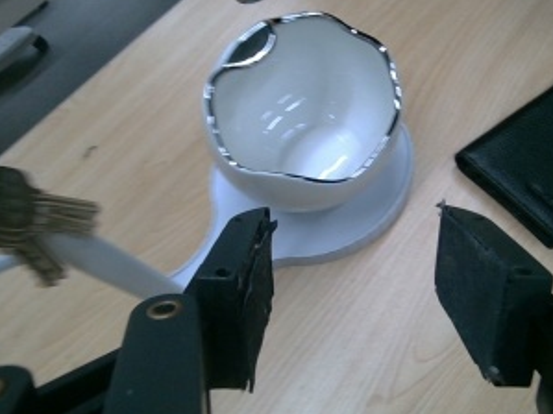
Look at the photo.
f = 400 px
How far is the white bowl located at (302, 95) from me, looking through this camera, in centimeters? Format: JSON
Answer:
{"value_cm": 32}
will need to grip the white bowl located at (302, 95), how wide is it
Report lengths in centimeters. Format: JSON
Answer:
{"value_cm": 12}
